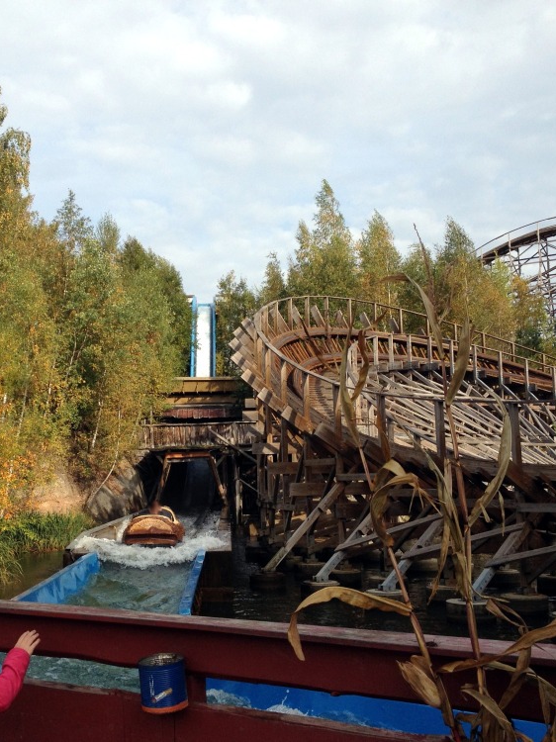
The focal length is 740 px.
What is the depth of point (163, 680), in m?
2.234
